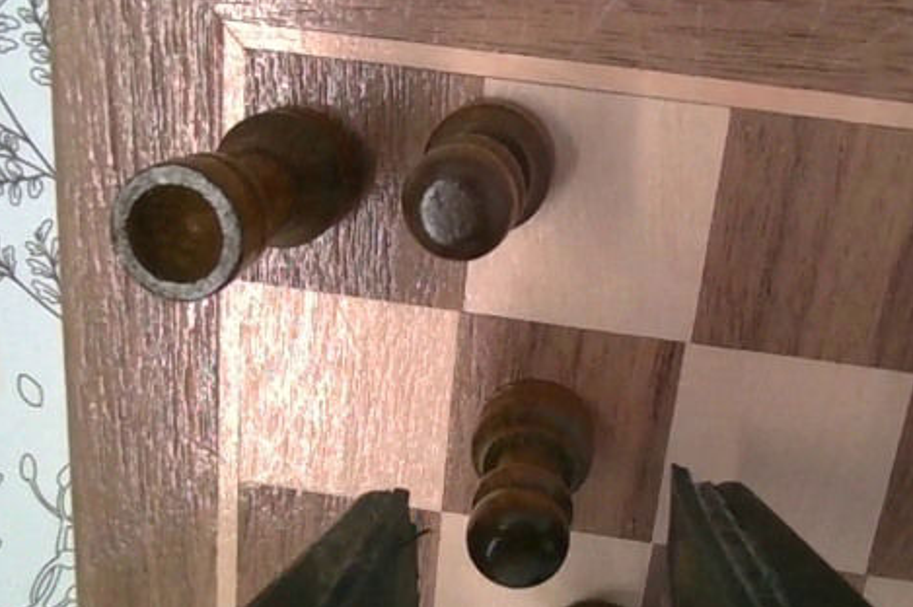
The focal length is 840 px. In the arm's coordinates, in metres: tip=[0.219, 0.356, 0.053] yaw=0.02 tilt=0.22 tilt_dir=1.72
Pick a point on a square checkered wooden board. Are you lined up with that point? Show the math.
Square checkered wooden board: at (834, 277)
Spot straight below the gripper: (559, 533)
Offset right in the image ~ 0.035 m
Offset up in the image ~ 0.025 m
Image right, in the arm's axes = (cos(yaw), sin(yaw)) = (cos(0.02), sin(0.02)) = (1.000, 0.020)
Image up, in the arm's axes = (-sin(yaw), cos(yaw)) = (-0.020, 1.000)
Move = offset right * image right + offset up * image up = 0.035 * (1.000, 0.020) + 0.025 * (-0.020, 1.000) = (0.035, 0.026) m
New position = tip + move = (0.219, 0.356) + (0.035, 0.026) = (0.254, 0.382) m
Length of the move = sqrt(0.035**2 + 0.026**2) = 0.044 m
Lined up (within 0.02 m)? 0.044 >= 0.02, so no
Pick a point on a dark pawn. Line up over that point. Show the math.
Dark pawn: at (215, 205)
Spot straight below the gripper: (559, 533)
Offset right in the image ~ -0.031 m
Offset up in the image ~ 0.041 m
Image right, in the arm's axes = (cos(yaw), sin(yaw)) = (cos(0.02), sin(0.02)) = (1.000, 0.020)
Image up, in the arm's axes = (-sin(yaw), cos(yaw)) = (-0.020, 1.000)
Move = offset right * image right + offset up * image up = -0.031 * (1.000, 0.020) + 0.041 * (-0.020, 1.000) = (-0.032, 0.040) m
New position = tip + move = (0.219, 0.356) + (-0.032, 0.040) = (0.187, 0.396) m
Length of the move = sqrt((-0.032)**2 + 0.040**2) = 0.051 m
Lined up already (within 0.02 m)? 0.051 >= 0.02, so no
